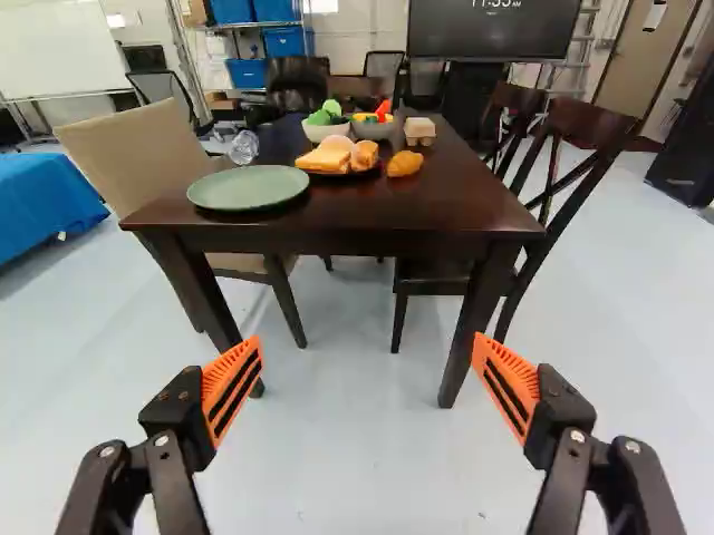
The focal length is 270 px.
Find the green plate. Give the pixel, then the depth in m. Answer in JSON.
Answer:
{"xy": [247, 190], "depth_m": 0.582}

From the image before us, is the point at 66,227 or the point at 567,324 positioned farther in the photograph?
the point at 66,227

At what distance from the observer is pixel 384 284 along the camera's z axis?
1350 millimetres

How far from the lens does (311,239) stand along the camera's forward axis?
0.481m

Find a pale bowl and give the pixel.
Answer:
(326, 132)

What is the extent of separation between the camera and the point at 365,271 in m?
1.436

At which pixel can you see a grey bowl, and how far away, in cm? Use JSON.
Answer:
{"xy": [373, 132], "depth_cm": 88.5}

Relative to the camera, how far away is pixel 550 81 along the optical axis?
3432 mm

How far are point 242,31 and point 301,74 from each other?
1.488 m

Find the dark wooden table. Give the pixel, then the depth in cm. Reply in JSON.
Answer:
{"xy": [357, 227], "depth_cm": 46.7}

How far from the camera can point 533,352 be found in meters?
1.053

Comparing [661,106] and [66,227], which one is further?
[661,106]

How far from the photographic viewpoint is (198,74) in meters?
3.163

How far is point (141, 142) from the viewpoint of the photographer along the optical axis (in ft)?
2.621

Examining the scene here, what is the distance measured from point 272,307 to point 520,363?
3.998 ft

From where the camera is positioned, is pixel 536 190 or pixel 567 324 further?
pixel 536 190

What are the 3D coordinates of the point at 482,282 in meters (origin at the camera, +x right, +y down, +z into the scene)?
(0.240, 0.008, 0.553)

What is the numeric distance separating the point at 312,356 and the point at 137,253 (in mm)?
1428

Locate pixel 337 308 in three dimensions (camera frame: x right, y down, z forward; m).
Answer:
(-0.138, 0.136, 1.233)

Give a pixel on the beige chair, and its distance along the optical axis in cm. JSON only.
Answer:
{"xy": [134, 155], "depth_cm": 77.9}

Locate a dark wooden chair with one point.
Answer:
(556, 168)

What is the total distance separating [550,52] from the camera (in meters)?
2.629

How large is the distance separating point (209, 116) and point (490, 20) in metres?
3.520
